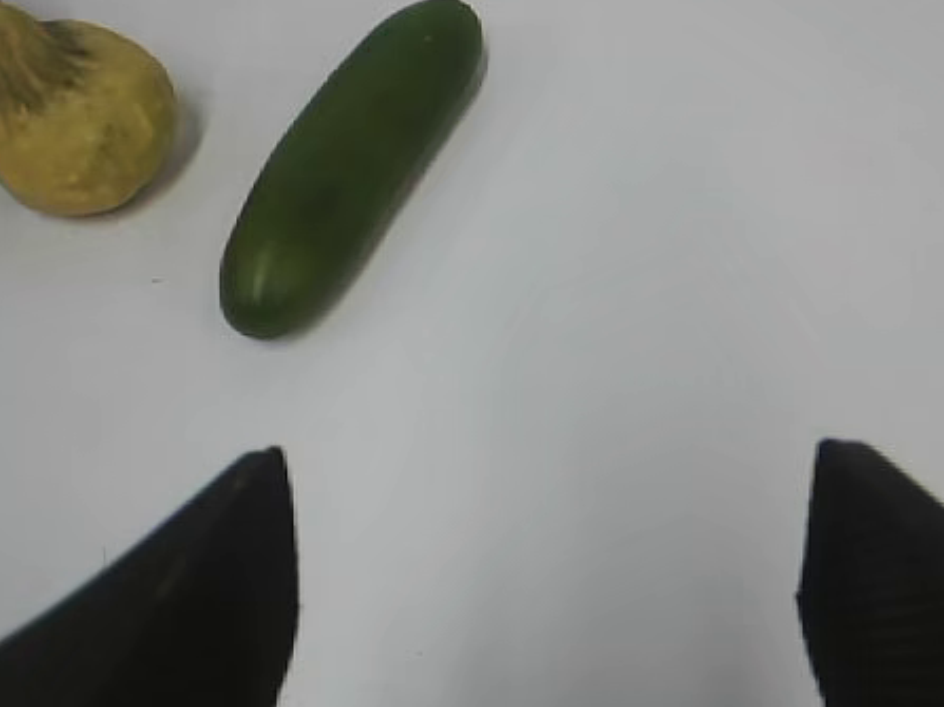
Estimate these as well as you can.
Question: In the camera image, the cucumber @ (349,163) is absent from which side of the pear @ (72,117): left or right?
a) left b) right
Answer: a)

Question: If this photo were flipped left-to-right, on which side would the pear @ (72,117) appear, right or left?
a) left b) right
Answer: b)

